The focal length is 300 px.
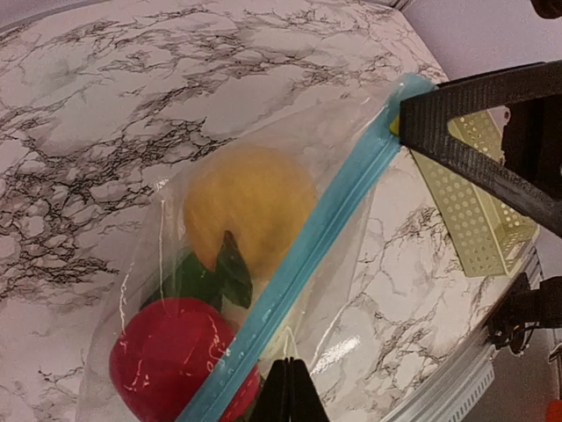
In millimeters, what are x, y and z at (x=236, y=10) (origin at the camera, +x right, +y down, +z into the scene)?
(-82, -338, 403)

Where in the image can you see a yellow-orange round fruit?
[251, 203]

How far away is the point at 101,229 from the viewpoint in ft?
0.838

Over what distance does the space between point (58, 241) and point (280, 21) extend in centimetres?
45.9

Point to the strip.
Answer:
(301, 261)

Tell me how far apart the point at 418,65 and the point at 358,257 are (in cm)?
47.3

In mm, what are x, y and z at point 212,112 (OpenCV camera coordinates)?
(-89, -126, 335)

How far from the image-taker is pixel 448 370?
357mm

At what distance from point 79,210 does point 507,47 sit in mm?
825

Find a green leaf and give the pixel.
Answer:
(206, 280)

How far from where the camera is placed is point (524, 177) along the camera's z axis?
0.314 ft

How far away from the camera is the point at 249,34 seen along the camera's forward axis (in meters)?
0.395

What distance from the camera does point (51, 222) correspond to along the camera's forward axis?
0.235m

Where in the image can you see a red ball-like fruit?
(162, 361)

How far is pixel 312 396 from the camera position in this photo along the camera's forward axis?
0.068 meters

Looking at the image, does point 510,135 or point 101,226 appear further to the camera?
point 101,226

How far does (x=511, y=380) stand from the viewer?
1.337 ft

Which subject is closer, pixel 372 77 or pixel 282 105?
pixel 282 105

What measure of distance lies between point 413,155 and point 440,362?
32.2 centimetres

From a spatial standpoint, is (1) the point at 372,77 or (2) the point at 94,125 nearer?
(2) the point at 94,125

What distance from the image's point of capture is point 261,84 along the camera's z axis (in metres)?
0.373
